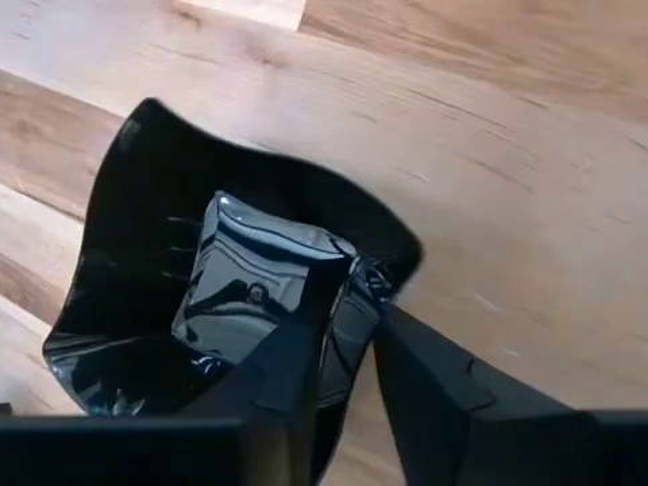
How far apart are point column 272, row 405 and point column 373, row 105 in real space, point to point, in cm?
9.8
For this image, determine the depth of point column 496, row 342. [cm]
12.2
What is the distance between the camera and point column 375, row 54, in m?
0.130
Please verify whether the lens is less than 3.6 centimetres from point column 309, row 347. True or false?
False
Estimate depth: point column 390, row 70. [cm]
12.9
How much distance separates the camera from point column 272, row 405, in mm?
59
